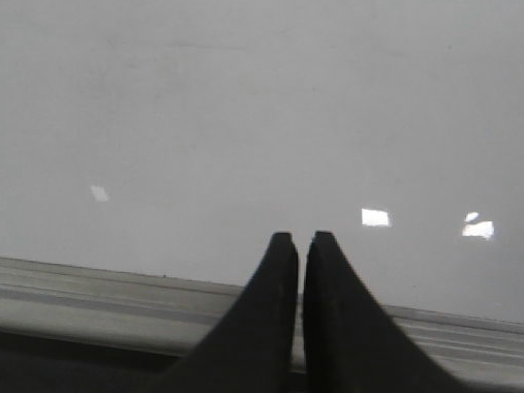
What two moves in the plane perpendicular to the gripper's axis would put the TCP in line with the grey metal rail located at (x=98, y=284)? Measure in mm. 63 left, 32 down
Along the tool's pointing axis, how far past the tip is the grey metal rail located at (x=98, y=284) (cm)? 3.6
